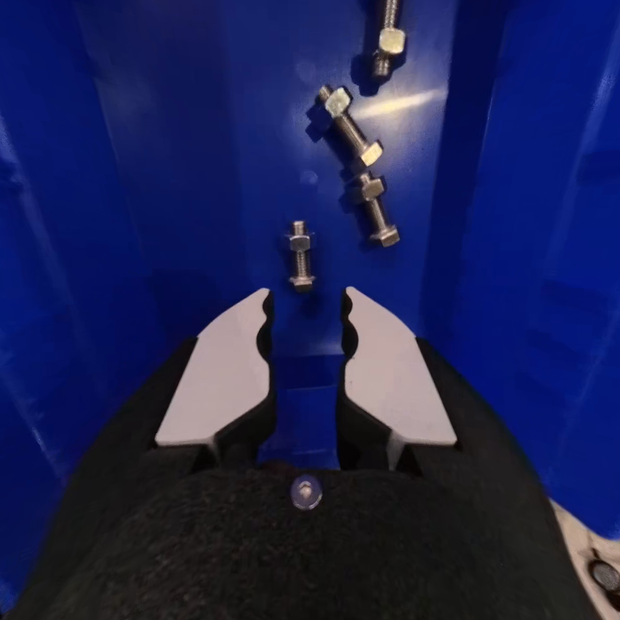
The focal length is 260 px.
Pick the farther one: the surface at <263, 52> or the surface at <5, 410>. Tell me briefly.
The surface at <263, 52> is the farther one.

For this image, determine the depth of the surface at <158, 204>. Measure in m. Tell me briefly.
It's about 0.133 m away.

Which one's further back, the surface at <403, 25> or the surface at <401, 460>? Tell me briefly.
That would be the surface at <403, 25>.

